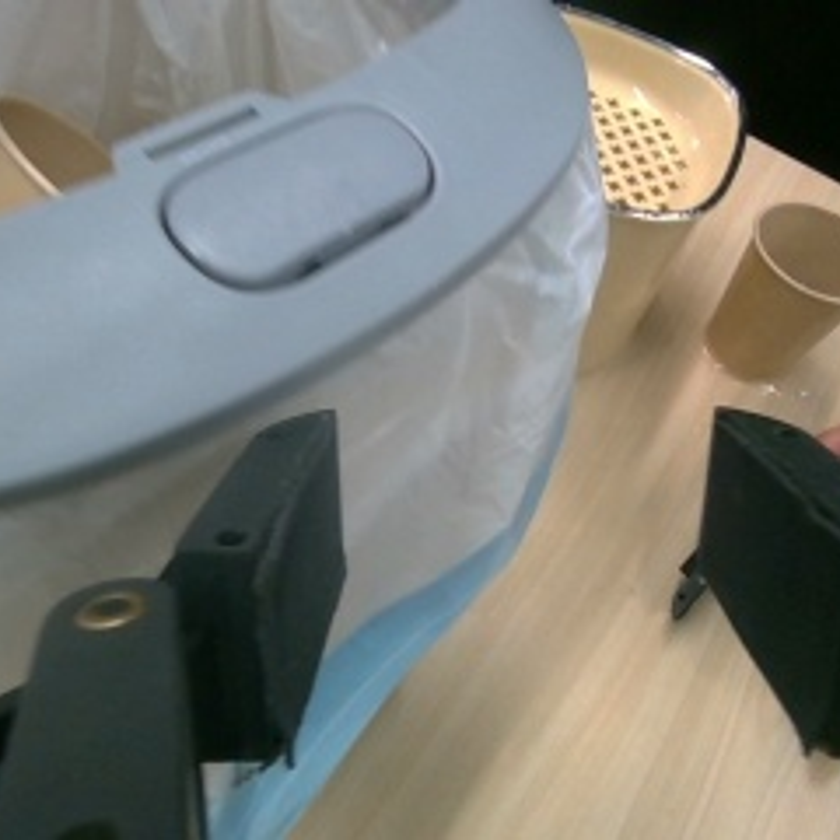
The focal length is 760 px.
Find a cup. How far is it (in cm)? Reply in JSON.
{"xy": [782, 306], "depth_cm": 39.3}
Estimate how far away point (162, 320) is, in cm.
9.4
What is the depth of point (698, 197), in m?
0.354
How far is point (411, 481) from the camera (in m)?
0.143
